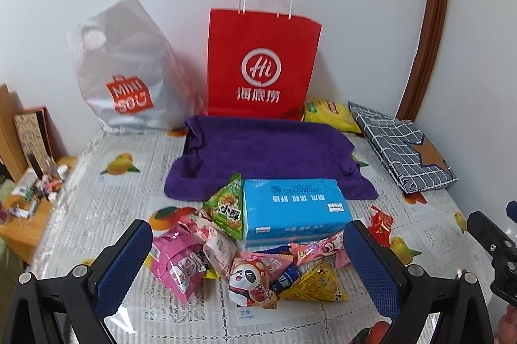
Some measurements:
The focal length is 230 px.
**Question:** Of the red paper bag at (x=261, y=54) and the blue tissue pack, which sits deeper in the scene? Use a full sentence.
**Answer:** Between the blue tissue pack and the red paper bag at (x=261, y=54), the one that lies farther from the camera is the red paper bag.

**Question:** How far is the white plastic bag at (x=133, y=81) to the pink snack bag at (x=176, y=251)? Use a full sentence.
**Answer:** As the crow flies, the white plastic bag at (x=133, y=81) to the pink snack bag at (x=176, y=251) is 339 mm.

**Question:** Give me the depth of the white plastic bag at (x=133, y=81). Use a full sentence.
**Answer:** The white plastic bag at (x=133, y=81) appears at a camera distance of 396 mm.

